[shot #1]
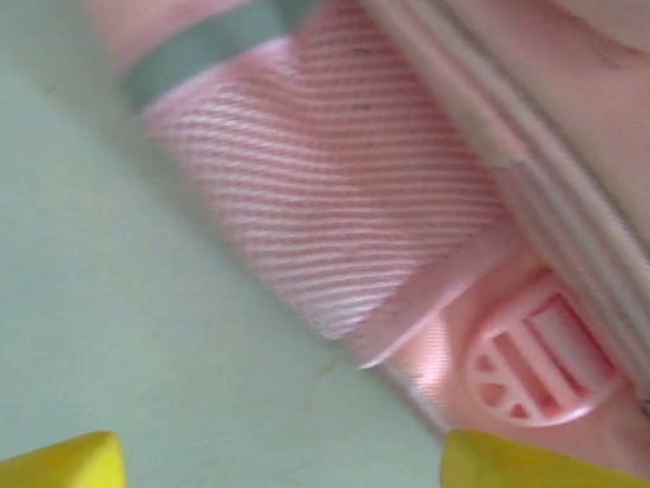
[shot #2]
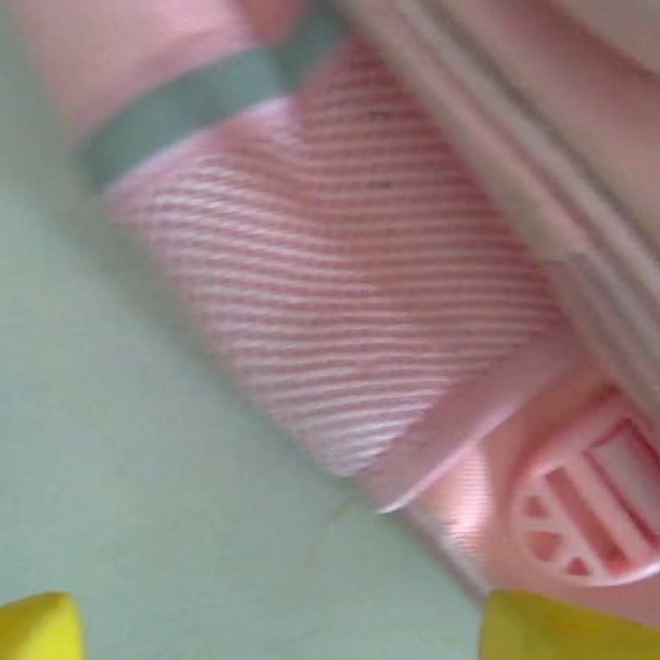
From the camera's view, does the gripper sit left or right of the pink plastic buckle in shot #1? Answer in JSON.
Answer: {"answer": "left"}
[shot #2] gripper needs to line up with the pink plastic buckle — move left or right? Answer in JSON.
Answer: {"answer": "right"}
